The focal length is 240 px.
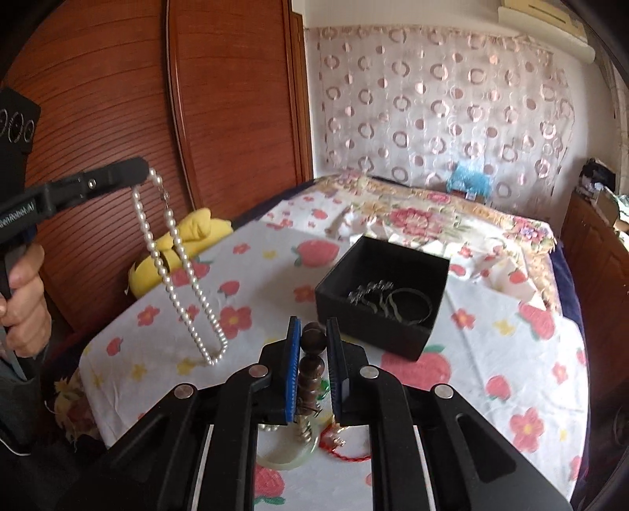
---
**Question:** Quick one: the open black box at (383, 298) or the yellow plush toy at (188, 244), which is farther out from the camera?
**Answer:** The yellow plush toy

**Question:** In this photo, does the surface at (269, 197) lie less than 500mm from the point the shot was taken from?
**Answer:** Nope

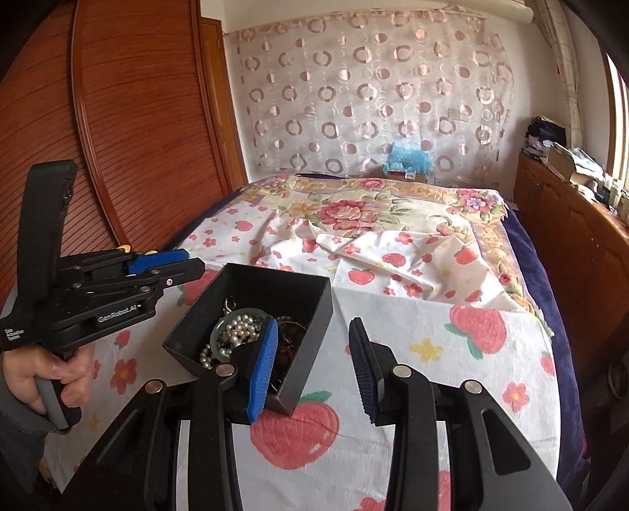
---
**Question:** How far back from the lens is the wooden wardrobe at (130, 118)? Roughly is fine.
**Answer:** 622mm

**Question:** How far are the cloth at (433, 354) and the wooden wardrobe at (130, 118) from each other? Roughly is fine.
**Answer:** 1164mm

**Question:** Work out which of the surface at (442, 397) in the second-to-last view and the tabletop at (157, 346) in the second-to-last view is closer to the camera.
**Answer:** The surface at (442, 397) in the second-to-last view

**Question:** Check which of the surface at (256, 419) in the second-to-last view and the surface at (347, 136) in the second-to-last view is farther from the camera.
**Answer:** The surface at (347, 136) in the second-to-last view

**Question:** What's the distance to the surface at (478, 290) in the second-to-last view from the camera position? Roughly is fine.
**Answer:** 299mm

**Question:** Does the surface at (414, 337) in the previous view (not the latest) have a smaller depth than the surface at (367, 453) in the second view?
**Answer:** Nope

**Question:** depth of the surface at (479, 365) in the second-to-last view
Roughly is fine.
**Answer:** 210mm

